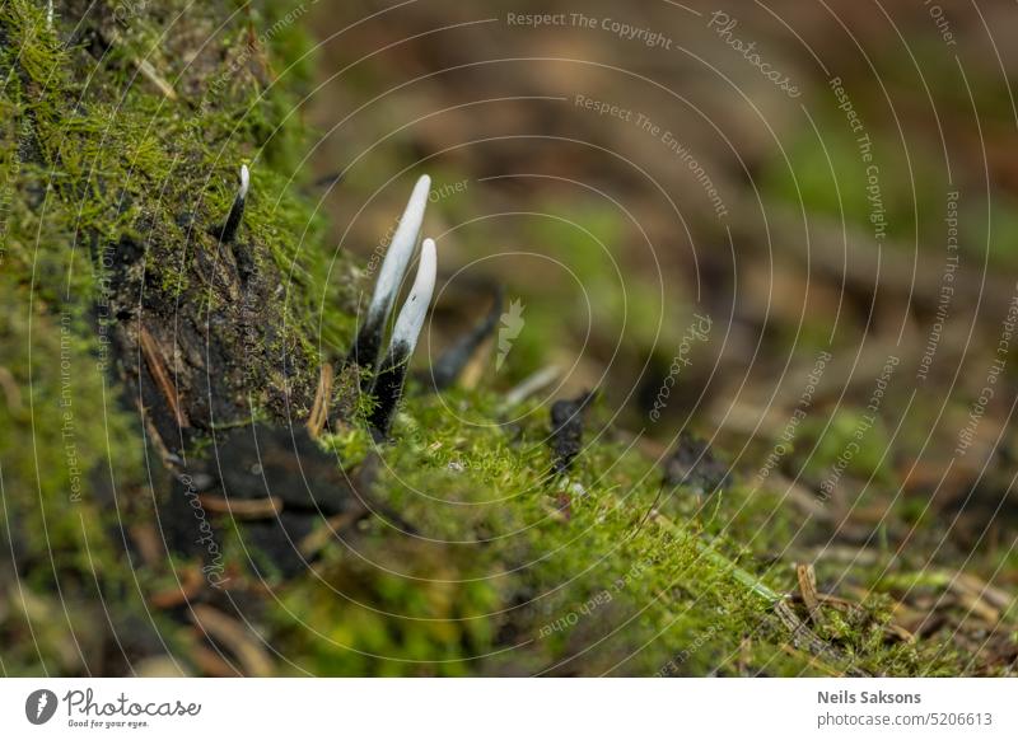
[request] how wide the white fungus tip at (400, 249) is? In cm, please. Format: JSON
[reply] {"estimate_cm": 0.3}
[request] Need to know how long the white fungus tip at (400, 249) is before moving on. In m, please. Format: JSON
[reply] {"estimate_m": 0.020}
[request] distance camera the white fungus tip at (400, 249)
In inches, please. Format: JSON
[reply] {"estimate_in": 8.1}
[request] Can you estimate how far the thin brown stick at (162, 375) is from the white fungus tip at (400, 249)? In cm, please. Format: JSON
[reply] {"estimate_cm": 3.5}
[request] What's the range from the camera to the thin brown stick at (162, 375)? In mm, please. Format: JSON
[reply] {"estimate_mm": 200}
